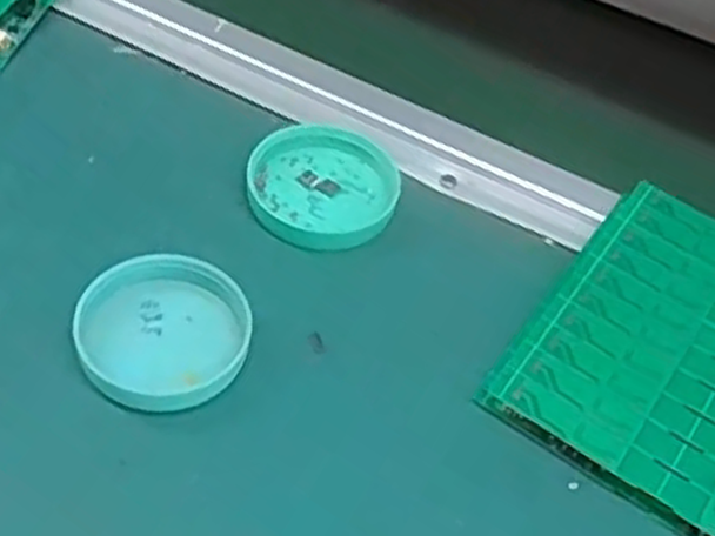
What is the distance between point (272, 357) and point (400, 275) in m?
0.07

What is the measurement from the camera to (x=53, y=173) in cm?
40.5

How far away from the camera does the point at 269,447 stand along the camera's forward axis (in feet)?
1.09

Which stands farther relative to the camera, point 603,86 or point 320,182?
point 603,86

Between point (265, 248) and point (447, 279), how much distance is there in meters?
0.08

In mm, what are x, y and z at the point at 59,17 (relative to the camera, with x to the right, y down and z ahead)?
(-153, -129, 469)

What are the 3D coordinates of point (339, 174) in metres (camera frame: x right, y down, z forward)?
(-0.008, -0.042, 0.420)

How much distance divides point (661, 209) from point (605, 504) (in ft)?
0.46

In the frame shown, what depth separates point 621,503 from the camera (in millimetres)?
336

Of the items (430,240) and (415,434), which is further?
(430,240)

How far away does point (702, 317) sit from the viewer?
37.7 cm

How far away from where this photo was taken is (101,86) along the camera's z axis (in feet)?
1.45

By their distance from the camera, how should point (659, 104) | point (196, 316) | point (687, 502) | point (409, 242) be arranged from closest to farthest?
point (687, 502) < point (196, 316) < point (409, 242) < point (659, 104)

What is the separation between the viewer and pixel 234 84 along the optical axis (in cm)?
47.4

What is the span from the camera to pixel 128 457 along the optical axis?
321 millimetres

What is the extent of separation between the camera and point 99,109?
43.1 centimetres

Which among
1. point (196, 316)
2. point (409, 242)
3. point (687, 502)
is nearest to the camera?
point (687, 502)

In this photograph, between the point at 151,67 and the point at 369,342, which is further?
the point at 151,67

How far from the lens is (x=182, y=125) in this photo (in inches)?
17.02

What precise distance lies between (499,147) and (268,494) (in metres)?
0.27

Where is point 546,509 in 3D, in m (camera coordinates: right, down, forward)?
(0.067, 0.086, 0.331)

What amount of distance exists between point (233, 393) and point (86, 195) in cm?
12.0

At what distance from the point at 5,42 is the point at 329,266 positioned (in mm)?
203
